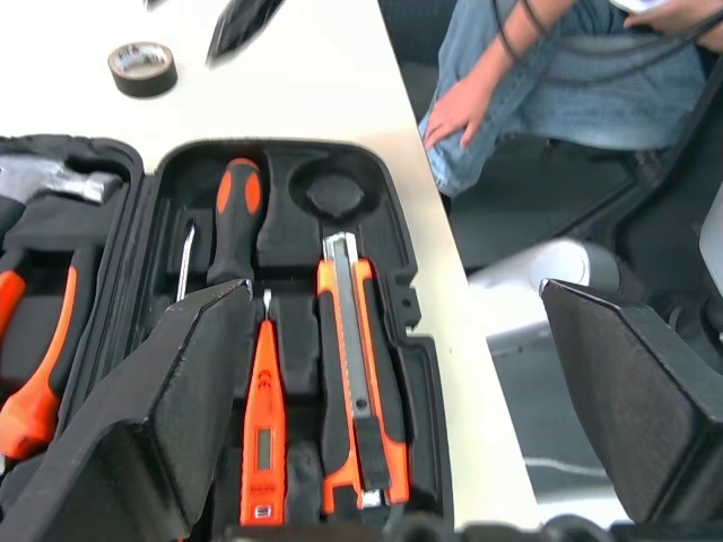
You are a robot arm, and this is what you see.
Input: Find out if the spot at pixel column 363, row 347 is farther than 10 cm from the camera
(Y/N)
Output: Y
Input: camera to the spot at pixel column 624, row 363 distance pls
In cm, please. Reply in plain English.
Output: The range from the camera to the spot at pixel column 624, row 363 is 7.2 cm.
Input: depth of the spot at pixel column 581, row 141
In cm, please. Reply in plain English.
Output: The distance from the camera to the spot at pixel column 581, row 141 is 93.6 cm.
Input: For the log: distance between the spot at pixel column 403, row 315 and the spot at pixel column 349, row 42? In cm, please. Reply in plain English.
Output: The segment joining the spot at pixel column 403, row 315 and the spot at pixel column 349, row 42 has a length of 29.7 cm.
